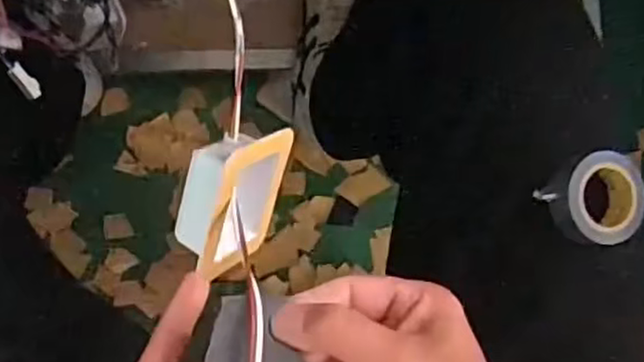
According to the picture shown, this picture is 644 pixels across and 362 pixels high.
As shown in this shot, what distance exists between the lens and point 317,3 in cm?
80.8

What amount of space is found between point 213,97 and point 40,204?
25.8 cm

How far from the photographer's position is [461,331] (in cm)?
29.8

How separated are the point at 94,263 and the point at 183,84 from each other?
262 millimetres

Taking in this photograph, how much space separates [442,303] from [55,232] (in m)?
0.722

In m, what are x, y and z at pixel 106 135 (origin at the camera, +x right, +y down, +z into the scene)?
(-0.284, -0.061, 0.921)

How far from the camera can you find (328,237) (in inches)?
38.16

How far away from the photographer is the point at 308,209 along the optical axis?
97.0 cm

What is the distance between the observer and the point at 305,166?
0.960 meters

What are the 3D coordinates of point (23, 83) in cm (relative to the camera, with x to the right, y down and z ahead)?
(-23.1, -7.5, 54.2)

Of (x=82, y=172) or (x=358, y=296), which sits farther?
(x=82, y=172)

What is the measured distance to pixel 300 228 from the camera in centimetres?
96.8

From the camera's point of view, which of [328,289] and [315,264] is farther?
[315,264]

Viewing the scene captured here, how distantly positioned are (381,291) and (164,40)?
49.3cm

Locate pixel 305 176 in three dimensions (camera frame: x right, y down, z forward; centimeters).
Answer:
(-2.3, -0.7, 96.4)

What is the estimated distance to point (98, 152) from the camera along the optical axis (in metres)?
0.920

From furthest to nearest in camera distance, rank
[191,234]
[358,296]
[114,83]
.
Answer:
[114,83], [191,234], [358,296]

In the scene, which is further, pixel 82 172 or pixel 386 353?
pixel 82 172

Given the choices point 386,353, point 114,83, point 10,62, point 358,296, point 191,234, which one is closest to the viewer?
point 386,353

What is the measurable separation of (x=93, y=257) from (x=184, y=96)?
0.798 feet

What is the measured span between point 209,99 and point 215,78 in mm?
30

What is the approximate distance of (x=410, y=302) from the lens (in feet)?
1.005

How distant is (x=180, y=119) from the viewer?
942 millimetres
